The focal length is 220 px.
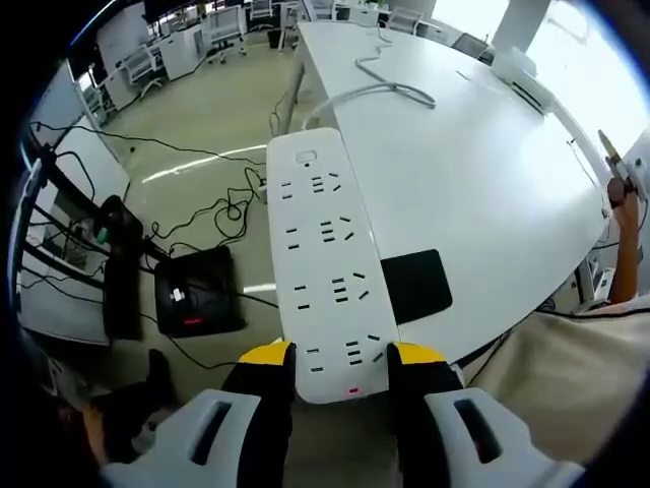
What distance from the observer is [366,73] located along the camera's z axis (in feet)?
0.953

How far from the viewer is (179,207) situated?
3.138 feet

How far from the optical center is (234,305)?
0.792m

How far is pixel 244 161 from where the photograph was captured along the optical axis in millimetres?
1107

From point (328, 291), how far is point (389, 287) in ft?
0.155

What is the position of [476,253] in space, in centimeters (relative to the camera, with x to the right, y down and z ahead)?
(13.3, 0.8, 17.3)

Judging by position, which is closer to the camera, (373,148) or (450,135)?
(373,148)

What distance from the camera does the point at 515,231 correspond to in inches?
7.54

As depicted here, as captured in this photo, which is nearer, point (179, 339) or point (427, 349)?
point (427, 349)

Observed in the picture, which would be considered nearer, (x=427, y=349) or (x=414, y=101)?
(x=427, y=349)

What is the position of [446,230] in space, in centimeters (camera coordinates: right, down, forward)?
(10.0, -1.4, 17.8)

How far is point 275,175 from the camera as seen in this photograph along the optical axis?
0.170 meters

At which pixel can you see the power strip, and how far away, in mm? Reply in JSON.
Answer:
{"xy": [327, 259], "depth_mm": 144}

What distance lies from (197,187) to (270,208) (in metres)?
1.184

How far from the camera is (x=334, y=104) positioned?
23.5 cm

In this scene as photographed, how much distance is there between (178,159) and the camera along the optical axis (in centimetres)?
109.0

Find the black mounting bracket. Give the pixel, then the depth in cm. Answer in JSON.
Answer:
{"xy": [416, 285], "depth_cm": 15.5}

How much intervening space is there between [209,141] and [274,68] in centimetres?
137.5

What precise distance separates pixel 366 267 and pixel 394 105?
9.81 inches

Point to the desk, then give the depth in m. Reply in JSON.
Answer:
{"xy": [488, 183], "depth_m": 0.214}
